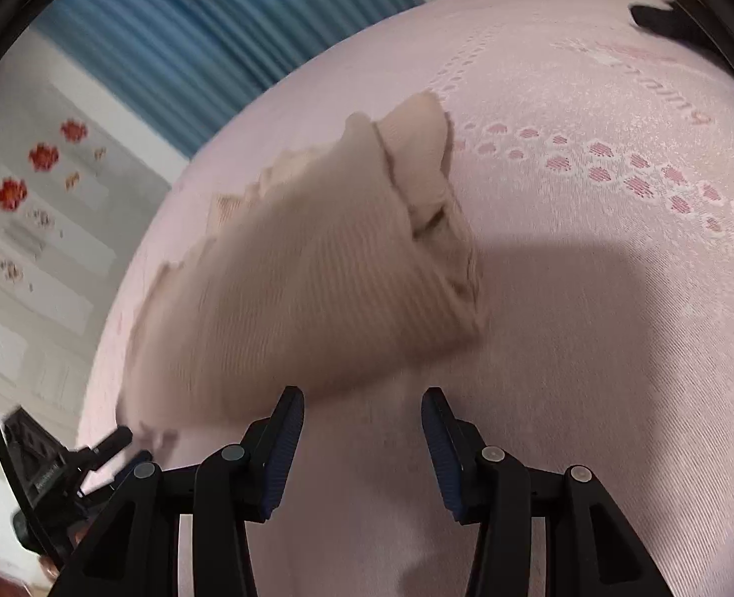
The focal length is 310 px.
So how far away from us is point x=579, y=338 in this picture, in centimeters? 9.1
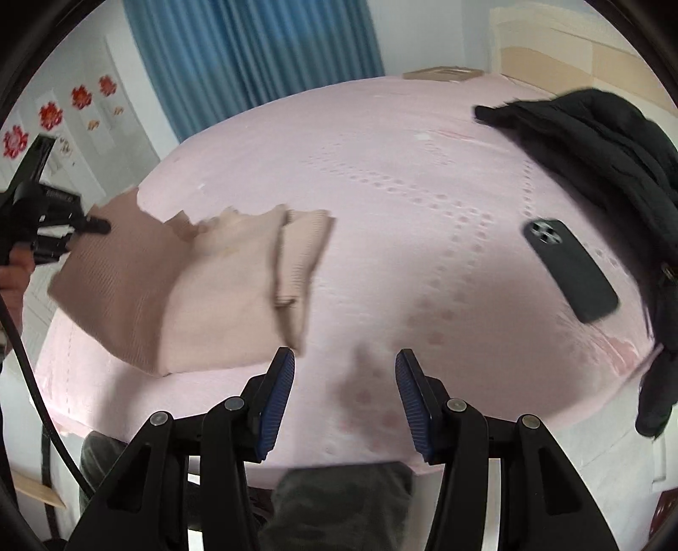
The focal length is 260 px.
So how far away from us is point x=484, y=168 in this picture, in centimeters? 36.0
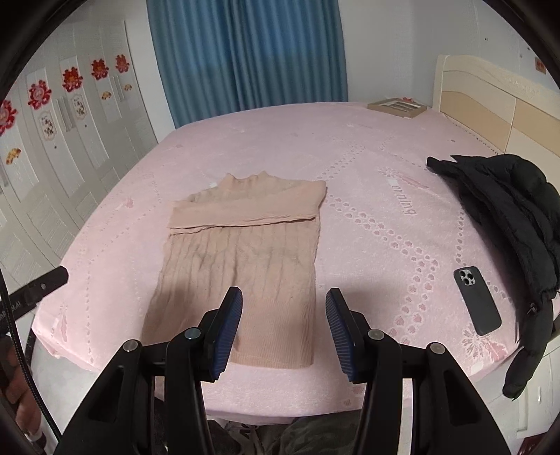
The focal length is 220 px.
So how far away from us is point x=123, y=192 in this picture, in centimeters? 78.1
